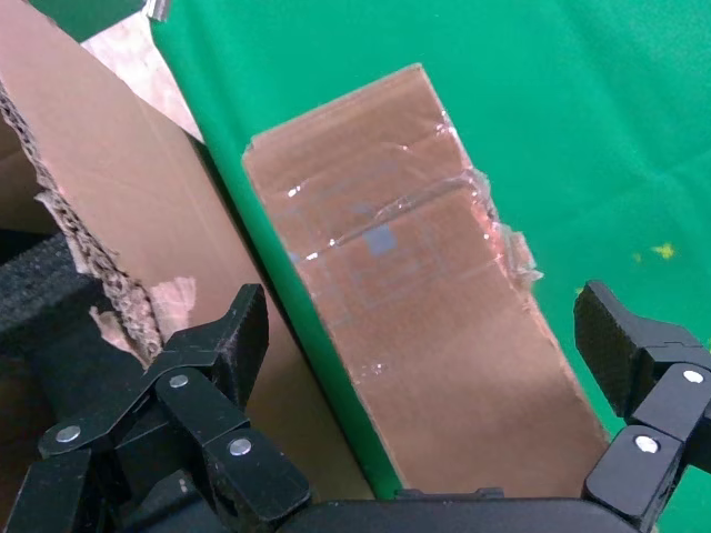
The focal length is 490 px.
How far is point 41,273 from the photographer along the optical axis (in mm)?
285

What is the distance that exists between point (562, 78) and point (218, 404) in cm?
30.2

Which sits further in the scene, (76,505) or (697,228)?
(697,228)

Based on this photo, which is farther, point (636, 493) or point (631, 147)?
point (631, 147)

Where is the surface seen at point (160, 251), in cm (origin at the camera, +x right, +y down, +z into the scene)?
(-7.2, -0.5, 18.4)

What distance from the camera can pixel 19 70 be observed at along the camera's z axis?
0.511ft

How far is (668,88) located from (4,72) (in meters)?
0.349

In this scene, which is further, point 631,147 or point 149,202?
point 631,147

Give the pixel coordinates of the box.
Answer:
(418, 301)

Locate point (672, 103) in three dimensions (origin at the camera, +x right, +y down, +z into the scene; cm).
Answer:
(20.9, -10.7, 30.3)

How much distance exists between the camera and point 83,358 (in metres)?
0.398

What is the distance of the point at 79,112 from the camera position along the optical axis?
184 millimetres

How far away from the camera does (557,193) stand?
0.310 metres

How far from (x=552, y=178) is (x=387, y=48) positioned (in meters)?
0.137

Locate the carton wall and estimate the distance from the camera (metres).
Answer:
(86, 167), 0.164 metres

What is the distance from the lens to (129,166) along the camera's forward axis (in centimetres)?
20.4

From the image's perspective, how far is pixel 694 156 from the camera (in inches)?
11.92

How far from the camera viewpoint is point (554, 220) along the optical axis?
12.29 inches

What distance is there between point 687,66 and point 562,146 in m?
0.099
